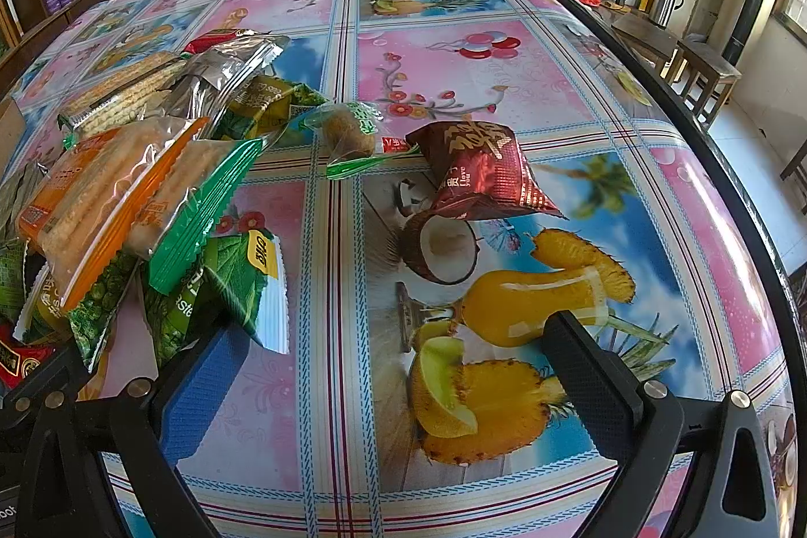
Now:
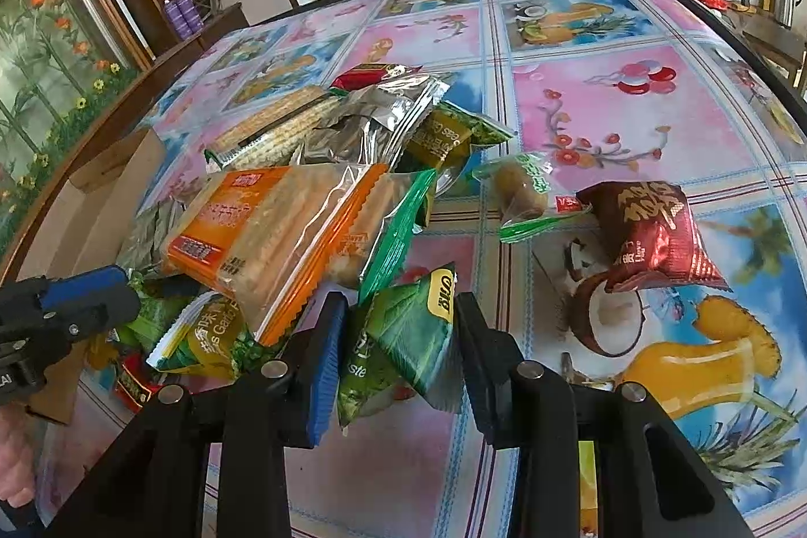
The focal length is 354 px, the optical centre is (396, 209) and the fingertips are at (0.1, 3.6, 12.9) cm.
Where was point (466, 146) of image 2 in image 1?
[286, 106]
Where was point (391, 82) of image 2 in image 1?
[227, 44]
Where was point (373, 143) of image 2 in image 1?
[201, 101]
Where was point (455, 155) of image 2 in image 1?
[273, 115]
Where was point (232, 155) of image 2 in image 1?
[83, 116]
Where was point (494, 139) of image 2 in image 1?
[313, 100]
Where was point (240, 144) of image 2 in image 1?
[91, 106]
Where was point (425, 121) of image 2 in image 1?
[251, 81]
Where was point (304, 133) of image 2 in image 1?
[150, 95]
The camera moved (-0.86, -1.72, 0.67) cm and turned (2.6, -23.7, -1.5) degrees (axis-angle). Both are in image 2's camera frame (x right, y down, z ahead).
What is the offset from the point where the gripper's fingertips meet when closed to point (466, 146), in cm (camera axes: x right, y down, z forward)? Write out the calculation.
Match in image 1: (286, 106)
Lens distortion: too large to triangulate
Estimated depth: about 14.7 cm
Right of the camera = (x - centre x) * depth / focal length = (466 - 396) * 14.7 / 354 = 2.9 cm
Down from the camera = (y - centre y) * depth / focal length = (146 - 209) * 14.7 / 354 = -2.6 cm
From the fingertips = (right, down, depth) - fingertips = (2.9, -2.6, 14.7) - (0.1, 3.6, 12.9) = (2.8, -6.2, 1.8) cm
Between the fingers? no
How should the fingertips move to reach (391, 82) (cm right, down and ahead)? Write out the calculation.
Match in image 1: (227, 44)
Lens distortion: too large to triangulate
Estimated depth: about 17.8 cm
Right of the camera: about -0.3 cm
Down from the camera: about -6.7 cm
From the fingertips = (right, down, depth) - fingertips = (-0.3, -6.7, 17.8) - (0.1, 3.6, 12.9) = (-0.4, -10.3, 4.9) cm
Between the fingers? no
